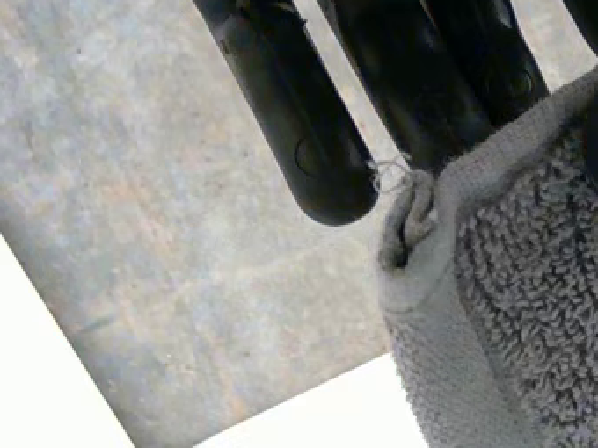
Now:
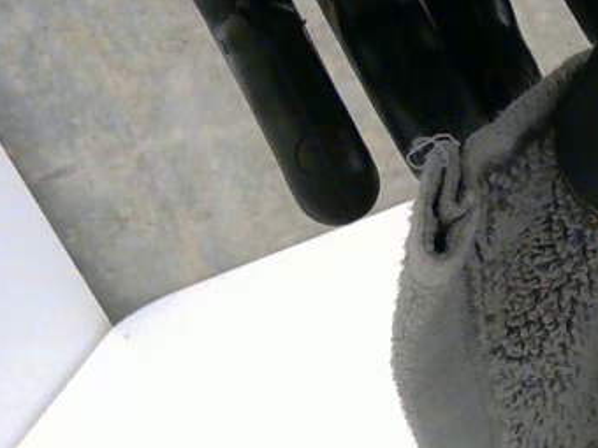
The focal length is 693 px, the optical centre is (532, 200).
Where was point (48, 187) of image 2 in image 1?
[88, 338]
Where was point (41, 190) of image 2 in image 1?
[81, 342]
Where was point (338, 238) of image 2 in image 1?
[379, 369]
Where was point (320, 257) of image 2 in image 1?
[364, 385]
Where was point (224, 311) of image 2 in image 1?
out of view
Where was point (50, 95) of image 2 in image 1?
[90, 248]
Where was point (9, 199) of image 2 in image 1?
[52, 357]
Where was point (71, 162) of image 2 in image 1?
[110, 312]
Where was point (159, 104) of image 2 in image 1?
[196, 248]
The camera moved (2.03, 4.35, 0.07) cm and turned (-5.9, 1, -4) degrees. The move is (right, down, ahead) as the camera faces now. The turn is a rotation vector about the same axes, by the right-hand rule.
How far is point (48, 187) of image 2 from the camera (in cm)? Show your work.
Match in image 1: (88, 338)
Lens distortion: too large to triangulate
Estimated depth ≈ 59.8 cm
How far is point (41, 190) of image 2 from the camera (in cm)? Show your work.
Match in image 1: (81, 342)
Lens distortion: too large to triangulate
Estimated depth ≈ 59.7 cm
